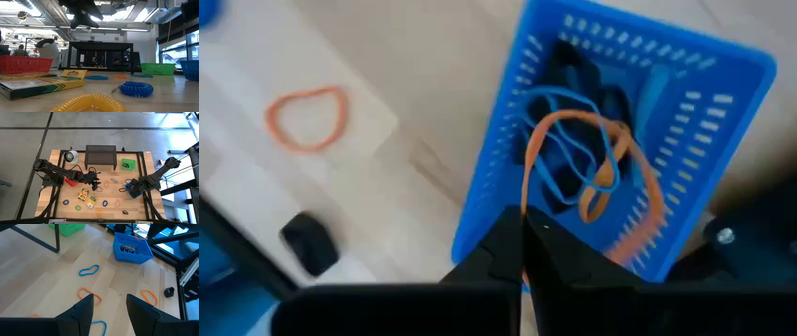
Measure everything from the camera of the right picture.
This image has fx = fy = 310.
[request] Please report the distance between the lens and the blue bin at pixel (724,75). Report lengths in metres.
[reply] I'd estimate 0.151 metres.
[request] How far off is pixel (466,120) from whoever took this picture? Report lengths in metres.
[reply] Roughly 0.217 metres.
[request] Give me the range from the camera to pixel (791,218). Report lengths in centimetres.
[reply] About 17.8 centimetres.
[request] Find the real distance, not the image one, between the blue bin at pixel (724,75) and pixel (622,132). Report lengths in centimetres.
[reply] Roughly 5.4 centimetres.
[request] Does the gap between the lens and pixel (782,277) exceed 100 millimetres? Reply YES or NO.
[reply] YES
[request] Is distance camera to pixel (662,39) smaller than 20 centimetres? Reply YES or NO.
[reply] YES
